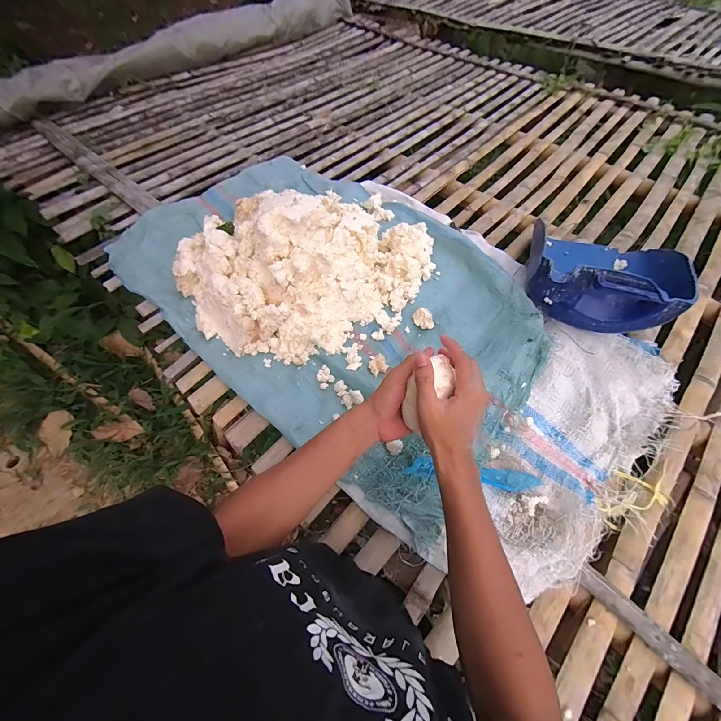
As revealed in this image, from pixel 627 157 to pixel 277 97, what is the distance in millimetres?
1326

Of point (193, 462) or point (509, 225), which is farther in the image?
point (193, 462)

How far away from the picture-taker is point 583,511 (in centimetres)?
50.2

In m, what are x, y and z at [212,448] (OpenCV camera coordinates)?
(-0.655, 0.389, 1.431)

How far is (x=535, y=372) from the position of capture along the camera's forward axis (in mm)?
646

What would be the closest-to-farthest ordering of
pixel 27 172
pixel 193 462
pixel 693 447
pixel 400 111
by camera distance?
1. pixel 693 447
2. pixel 27 172
3. pixel 400 111
4. pixel 193 462

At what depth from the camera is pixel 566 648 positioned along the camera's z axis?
0.459 meters

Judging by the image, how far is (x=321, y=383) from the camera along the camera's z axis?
66.6 cm

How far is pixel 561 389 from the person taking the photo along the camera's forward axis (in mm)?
636

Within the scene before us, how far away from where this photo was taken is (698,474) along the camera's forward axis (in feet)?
1.866

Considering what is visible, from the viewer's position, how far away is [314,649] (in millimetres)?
214

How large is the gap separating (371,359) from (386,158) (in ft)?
2.659

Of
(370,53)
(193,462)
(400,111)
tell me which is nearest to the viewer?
(400,111)

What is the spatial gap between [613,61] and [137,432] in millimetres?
2781

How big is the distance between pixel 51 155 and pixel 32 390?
1.013 m

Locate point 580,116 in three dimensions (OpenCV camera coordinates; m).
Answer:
(0.821, -0.911, 1.204)

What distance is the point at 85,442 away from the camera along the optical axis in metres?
1.391

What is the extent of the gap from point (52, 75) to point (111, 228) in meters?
0.788

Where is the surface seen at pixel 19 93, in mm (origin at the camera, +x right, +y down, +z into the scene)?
(-1170, -919, 1109)

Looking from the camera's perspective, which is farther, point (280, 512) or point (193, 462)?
point (193, 462)

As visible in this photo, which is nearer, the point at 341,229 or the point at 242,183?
the point at 341,229

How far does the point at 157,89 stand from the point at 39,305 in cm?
115.8

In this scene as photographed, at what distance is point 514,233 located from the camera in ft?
3.032
